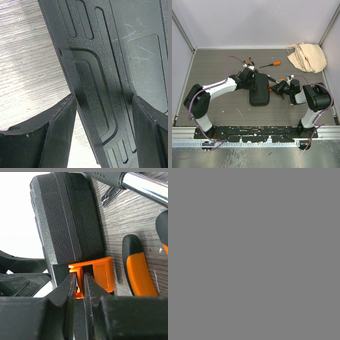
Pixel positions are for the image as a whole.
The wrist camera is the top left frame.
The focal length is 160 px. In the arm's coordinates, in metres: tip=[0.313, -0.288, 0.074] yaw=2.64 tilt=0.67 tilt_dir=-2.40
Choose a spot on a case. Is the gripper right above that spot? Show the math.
Case: at (138, 19)
Where the gripper would land: (103, 98)
Offset right in the image ≈ 0.027 m
Offset up in the image ≈ 0.067 m
Image right, in the arm's axes = (cos(yaw), sin(yaw)) = (cos(2.64), sin(2.64)) = (-0.877, 0.481)
Image up, in the arm's axes = (-sin(yaw), cos(yaw)) = (-0.481, -0.877)
Move = offset right × image right + offset up × image up = 0.027 × (-0.877, 0.481) + 0.067 × (-0.481, -0.877) = (-0.056, -0.046) m
Target = tip + move = (0.313, -0.288) + (-0.056, -0.046) = (0.257, -0.334) m
Length of the move = √((-0.056)² + (-0.046)²) = 0.072 m
Lined up (within 0.02 m)? 0.072 ≥ 0.02, so no
